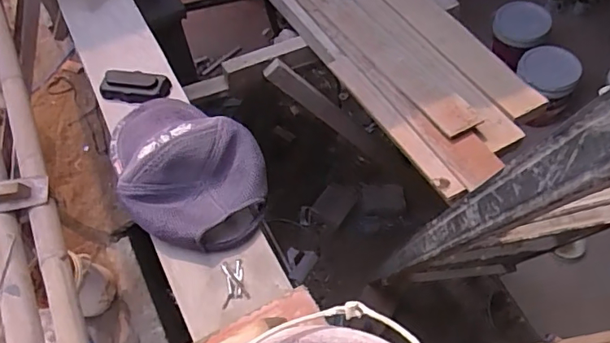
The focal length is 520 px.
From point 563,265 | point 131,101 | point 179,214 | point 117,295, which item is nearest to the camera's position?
point 179,214

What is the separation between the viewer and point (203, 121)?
2.323 feet

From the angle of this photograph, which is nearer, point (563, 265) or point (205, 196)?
point (205, 196)

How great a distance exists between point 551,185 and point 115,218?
7.562 feet

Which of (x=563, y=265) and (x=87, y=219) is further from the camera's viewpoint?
(x=87, y=219)

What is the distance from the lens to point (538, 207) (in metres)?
0.646

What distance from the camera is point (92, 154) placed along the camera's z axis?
9.054 ft

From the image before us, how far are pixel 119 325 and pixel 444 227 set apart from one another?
1.903 m

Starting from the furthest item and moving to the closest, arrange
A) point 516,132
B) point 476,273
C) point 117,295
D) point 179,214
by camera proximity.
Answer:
point 117,295
point 476,273
point 516,132
point 179,214

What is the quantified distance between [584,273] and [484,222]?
1627 millimetres

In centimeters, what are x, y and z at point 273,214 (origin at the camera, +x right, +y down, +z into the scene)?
(-14.1, 19.6, 235.3)

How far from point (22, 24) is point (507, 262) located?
6.144 ft

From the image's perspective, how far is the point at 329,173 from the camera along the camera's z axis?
2.435 meters

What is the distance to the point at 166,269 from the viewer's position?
2.110 feet

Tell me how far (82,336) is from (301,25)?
0.885m

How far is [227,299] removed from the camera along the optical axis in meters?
0.620

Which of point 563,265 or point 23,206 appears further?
point 563,265

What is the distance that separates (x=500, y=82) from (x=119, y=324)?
6.622 feet

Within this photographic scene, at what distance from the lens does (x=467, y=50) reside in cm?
124.1

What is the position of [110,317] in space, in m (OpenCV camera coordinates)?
(-0.910, 0.682, 2.445)

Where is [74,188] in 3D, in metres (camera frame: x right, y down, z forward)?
(-1.174, 0.085, 2.666)

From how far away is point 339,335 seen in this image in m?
0.437

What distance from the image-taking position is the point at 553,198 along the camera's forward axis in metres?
0.609
